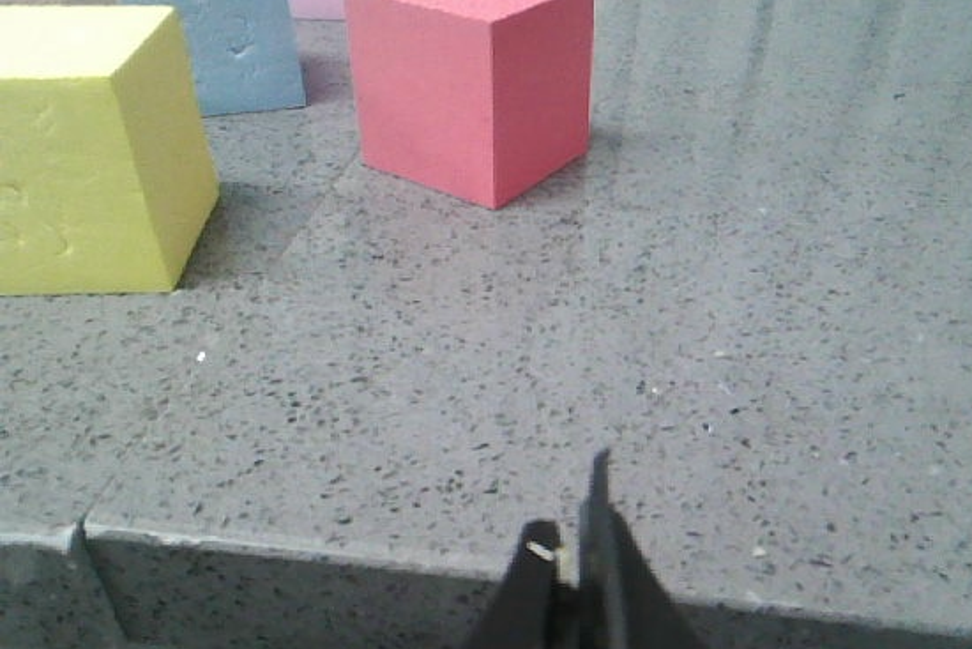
offset from gripper axis to the yellow cube seen at (89,144): 4.8 inches to the left; 1.6 inches up
the red cube seen at (469,75) distance along gripper axis: 7.2 inches
camera range to the yellow cube seen at (89,144): 8.6 inches
